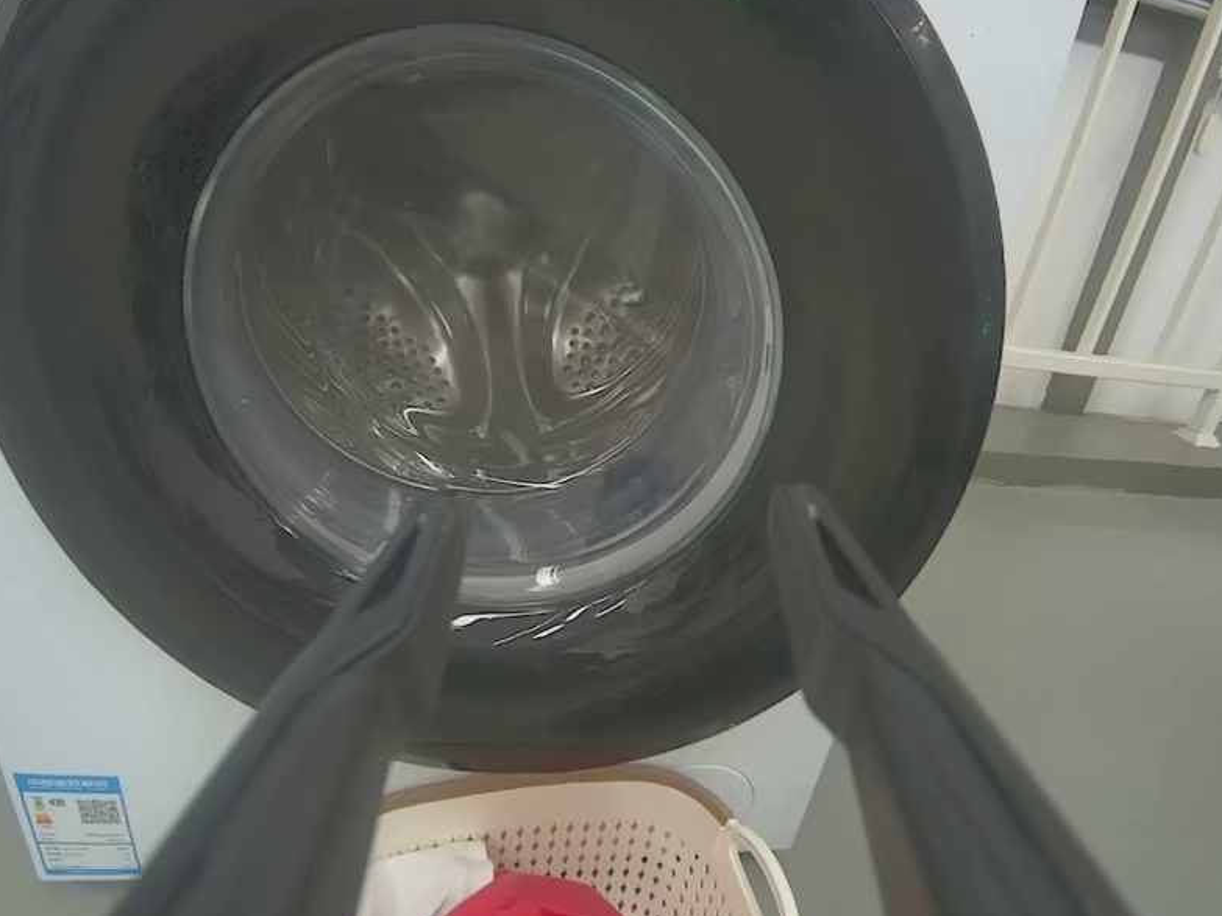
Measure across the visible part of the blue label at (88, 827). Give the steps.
Actual size ≈ 7.5 cm
Endpoints: (28, 827), (131, 827)
Apparent size = 131 - 28 = 103 px
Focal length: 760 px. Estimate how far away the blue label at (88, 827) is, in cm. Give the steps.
Distance = focal length * actual size / apparent size = 760 * 7.5 / 103 = 55.3 cm
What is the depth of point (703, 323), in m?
0.468
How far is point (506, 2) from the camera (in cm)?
35.0
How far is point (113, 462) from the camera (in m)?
0.400
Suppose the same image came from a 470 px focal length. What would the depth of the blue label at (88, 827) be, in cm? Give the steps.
Distance = focal length * actual size / apparent size = 470 * 7.5 / 103 = 34.2 cm
